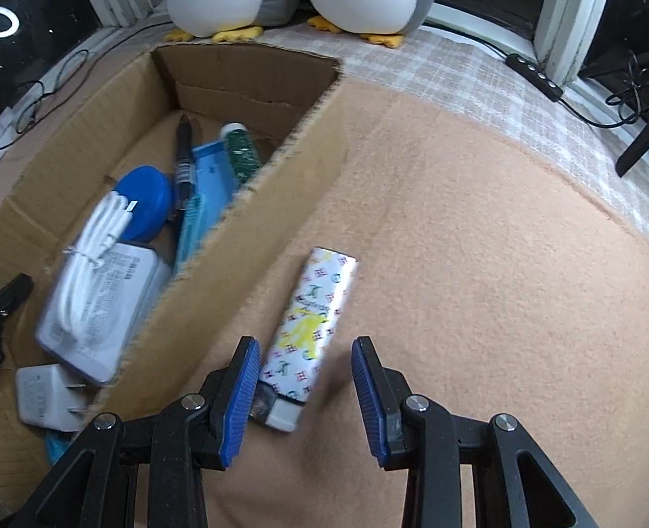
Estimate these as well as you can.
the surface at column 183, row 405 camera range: 0.07 metres
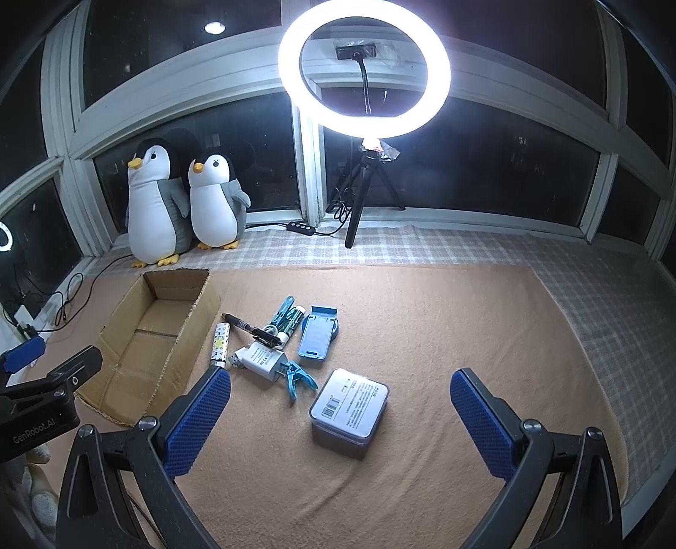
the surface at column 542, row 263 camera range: 0.47 metres
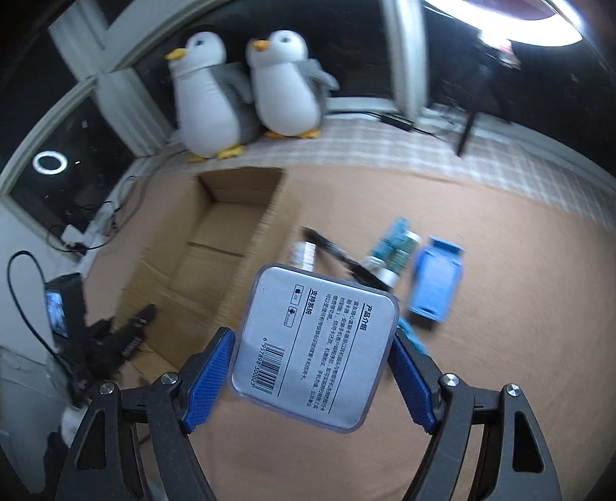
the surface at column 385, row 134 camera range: 0.34 metres
